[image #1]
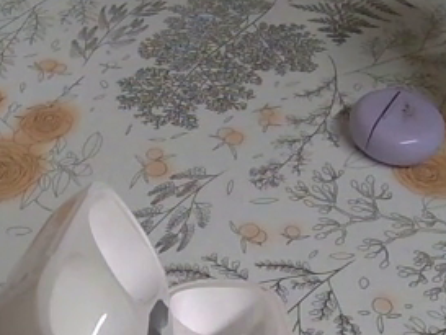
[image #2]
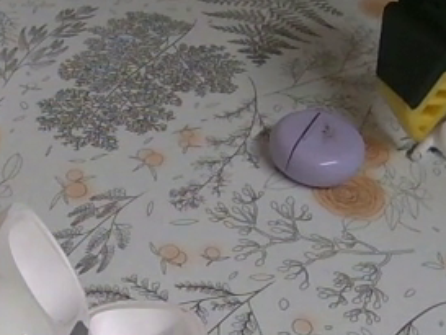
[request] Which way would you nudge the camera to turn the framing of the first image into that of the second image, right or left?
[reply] right
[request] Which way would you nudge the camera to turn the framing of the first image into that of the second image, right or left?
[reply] right
